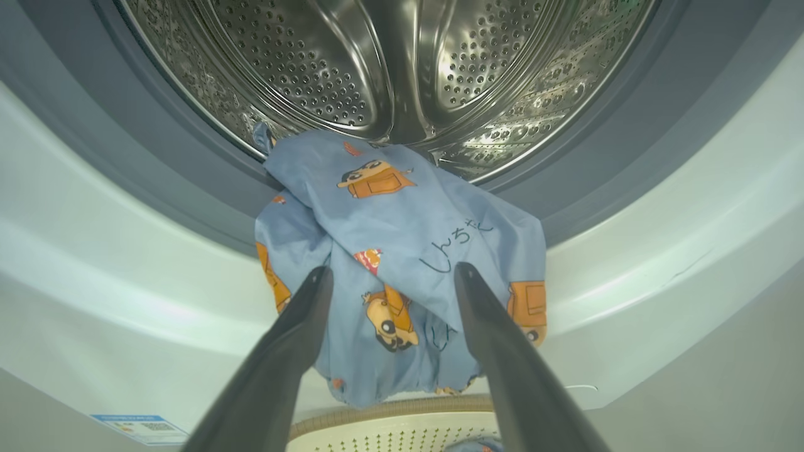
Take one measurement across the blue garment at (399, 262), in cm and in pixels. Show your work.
Actual size ≈ 14.9 cm
Edges: (262, 265), (545, 260)
Size in pixels = √((545 − 262)² + (265 − 260)²) = 283 px
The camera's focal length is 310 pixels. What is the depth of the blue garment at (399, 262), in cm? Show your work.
Depth = focal length × actual size / size in pixels = 310 × 14.9 / 283 = 16.3 cm
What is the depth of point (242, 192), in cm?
18.0
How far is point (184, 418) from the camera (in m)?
0.287
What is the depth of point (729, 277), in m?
0.196
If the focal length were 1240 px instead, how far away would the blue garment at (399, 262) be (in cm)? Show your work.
Depth = focal length × actual size / size in pixels = 1240 × 14.9 / 283 = 65.3 cm
